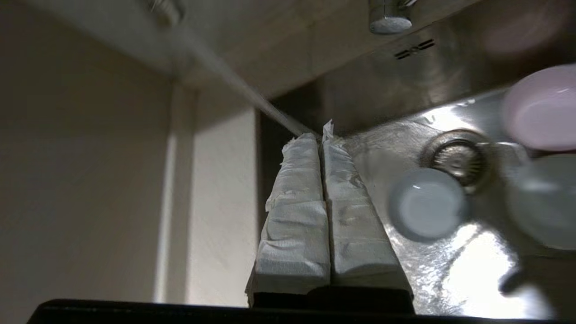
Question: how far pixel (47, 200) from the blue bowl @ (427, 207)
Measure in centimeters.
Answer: 56 cm

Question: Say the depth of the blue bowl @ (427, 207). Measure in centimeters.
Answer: 49 cm

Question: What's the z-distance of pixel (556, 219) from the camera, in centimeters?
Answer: 39 cm

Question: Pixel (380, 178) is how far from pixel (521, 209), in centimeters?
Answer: 21 cm

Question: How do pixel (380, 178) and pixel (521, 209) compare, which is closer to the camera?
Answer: pixel (521, 209)

